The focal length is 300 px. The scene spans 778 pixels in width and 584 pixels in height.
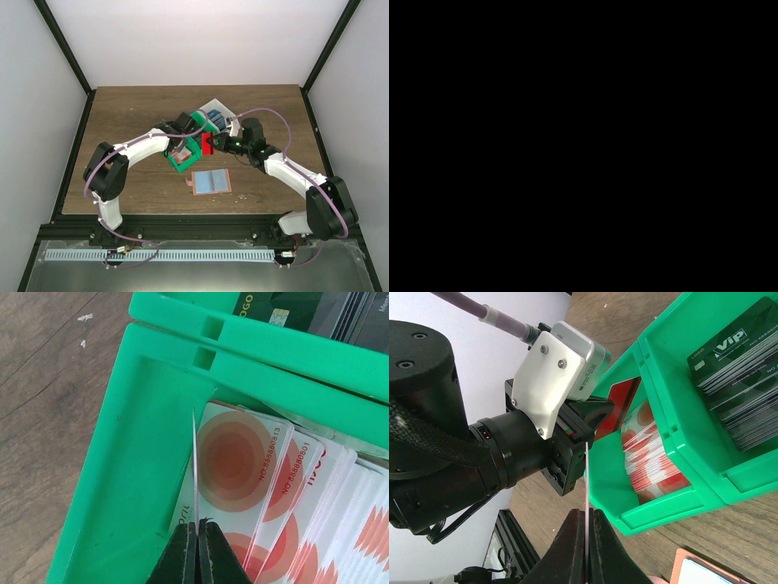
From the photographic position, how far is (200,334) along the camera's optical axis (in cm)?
9.4

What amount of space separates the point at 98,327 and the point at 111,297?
24mm

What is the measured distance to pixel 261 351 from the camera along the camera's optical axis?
8.5 cm

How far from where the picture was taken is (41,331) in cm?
24.1

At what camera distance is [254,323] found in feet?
0.281

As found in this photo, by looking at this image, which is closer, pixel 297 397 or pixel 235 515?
pixel 297 397

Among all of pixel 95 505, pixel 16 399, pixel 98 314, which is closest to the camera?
pixel 95 505

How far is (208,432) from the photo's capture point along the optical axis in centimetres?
16.7

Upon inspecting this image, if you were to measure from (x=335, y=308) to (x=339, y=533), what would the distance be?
0.327ft

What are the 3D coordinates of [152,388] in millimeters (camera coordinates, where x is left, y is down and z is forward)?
(17, -20, 118)

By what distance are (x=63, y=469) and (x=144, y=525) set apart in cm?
10.7

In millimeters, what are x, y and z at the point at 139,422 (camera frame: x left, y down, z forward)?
(23, -7, 121)

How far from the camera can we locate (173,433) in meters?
0.147

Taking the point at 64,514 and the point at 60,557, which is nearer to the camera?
the point at 60,557

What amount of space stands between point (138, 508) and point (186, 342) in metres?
0.088

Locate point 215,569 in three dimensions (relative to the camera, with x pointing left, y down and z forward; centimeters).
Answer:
(-0.5, 2.8, 6.4)

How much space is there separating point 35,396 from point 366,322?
0.241m

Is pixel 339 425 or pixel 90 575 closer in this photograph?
pixel 339 425

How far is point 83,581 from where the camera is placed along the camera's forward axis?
5.04 inches

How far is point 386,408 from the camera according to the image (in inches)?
2.90

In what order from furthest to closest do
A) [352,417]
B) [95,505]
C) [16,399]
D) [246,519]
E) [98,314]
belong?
1. [16,399]
2. [98,314]
3. [246,519]
4. [95,505]
5. [352,417]

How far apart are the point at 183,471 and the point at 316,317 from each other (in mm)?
106

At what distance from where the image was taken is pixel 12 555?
0.860ft
